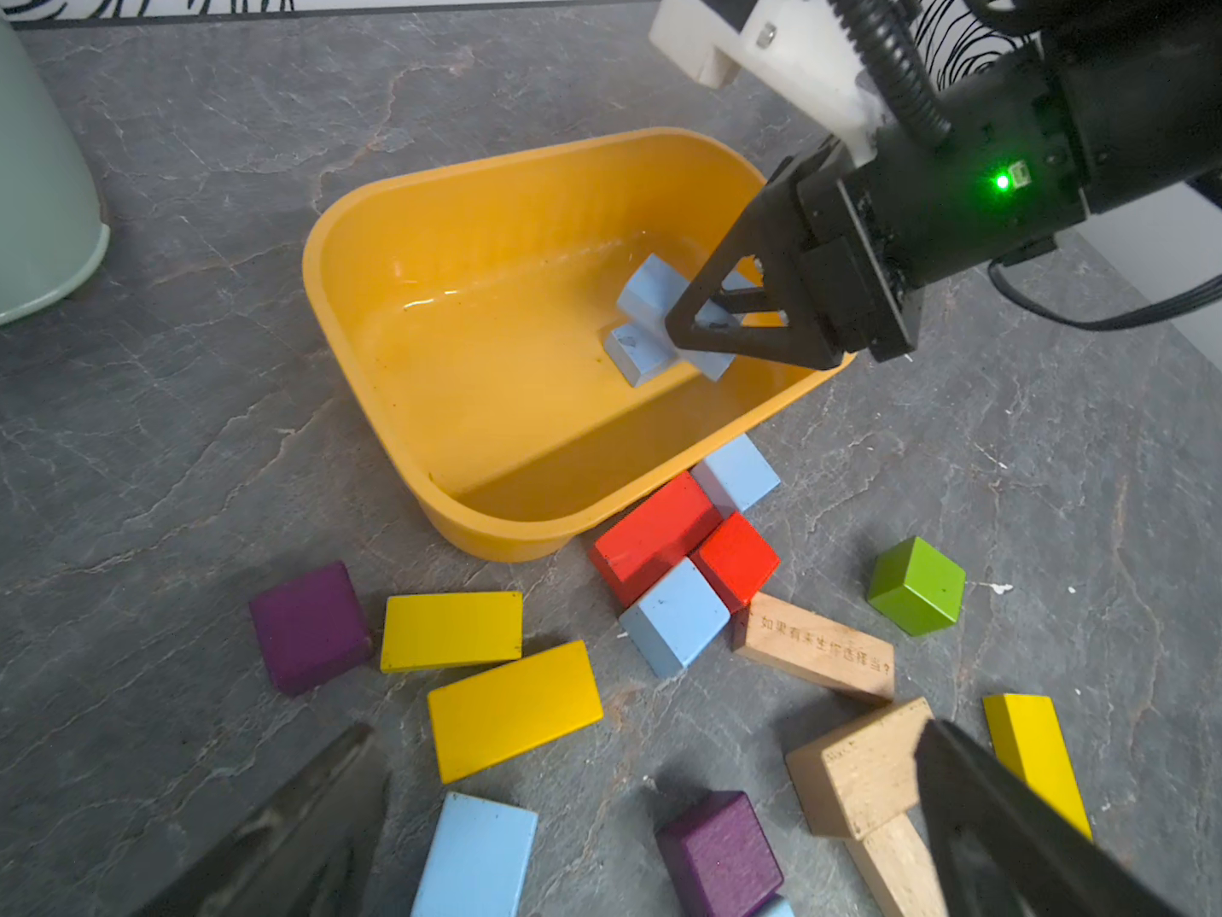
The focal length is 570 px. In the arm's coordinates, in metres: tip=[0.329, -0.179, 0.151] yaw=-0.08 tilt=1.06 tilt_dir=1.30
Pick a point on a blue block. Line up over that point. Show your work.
Blue block: pixel (475, 872)
Where the gripper would land: (525, 767)
Error right in the image ≈ -0.016 m
Error up in the image ≈ -0.027 m
Image right, in the arm's axes = (cos(yaw), sin(yaw)) = (cos(-0.08), sin(-0.08)) = (0.997, -0.080)
Image up, in the arm's axes = (-sin(yaw), cos(yaw)) = (0.080, 0.997)
Move = error right × image right + error up × image up = -0.016 × (0.997, -0.080) + (-0.027) × (0.080, 0.997) = (-0.018, -0.026) m
New position = tip + move = (0.329, -0.179) + (-0.018, -0.026) = (0.311, -0.205) m
Distance to move = √((-0.018)² + (-0.026)²) = 0.032 m
Already lined up (within 0.02 m)? 0.032 ≥ 0.02, so no
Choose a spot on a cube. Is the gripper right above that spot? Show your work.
Cube: pixel (919, 584)
Where the gripper would land: (525, 767)
Error right in the image ≈ 0.174 m
Error up in the image ≈ 0.071 m
Image right, in the arm's axes = (cos(yaw), sin(yaw)) = (cos(-0.08), sin(-0.08)) = (0.997, -0.080)
Image up, in the arm's axes = (-sin(yaw), cos(yaw)) = (0.080, 0.997)
Move = error right × image right + error up × image up = 0.174 × (0.997, -0.080) + 0.071 × (0.080, 0.997) = (0.179, 0.057) m
New position = tip + move = (0.329, -0.179) + (0.179, 0.057) = (0.508, -0.122) m
Distance to move = √(0.179² + 0.057²) = 0.188 m
Lined up (within 0.02 m)? 0.188 ≥ 0.02, so no
